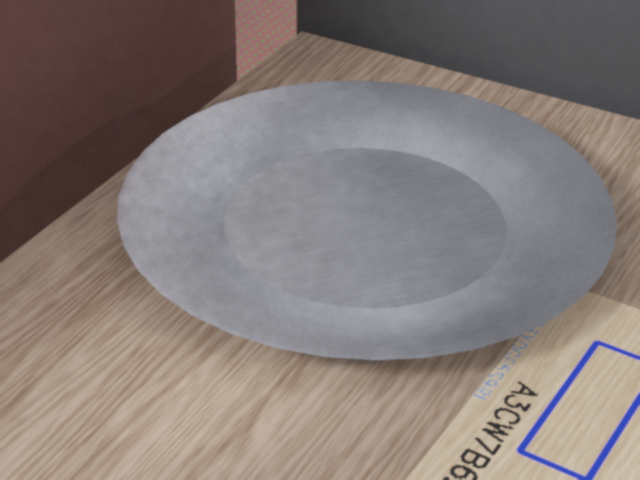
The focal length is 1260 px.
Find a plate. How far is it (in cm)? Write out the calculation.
Location: (366, 220)
Endpoints: (118, 206), (615, 233)
Apparent span = sqrt((615 - 118)**2 + (233 - 206)**2) = 498 px
True span ~ 25.2 cm
Distance = focal length * true span / apparent span = 1260 * 25.2 / 498 = 63.8 cm
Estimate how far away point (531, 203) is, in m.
0.67
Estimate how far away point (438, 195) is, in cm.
68.5
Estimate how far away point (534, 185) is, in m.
0.68
